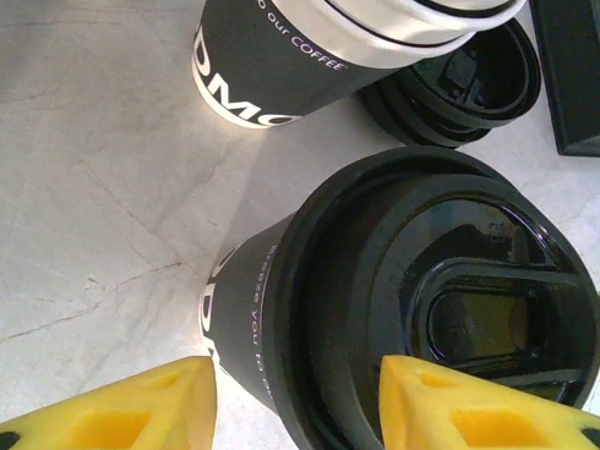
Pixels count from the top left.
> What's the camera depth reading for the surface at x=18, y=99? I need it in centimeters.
About 18.5 centimetres.
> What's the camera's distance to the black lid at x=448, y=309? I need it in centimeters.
About 11.3 centimetres.
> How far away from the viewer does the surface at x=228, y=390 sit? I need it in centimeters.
About 20.9 centimetres.
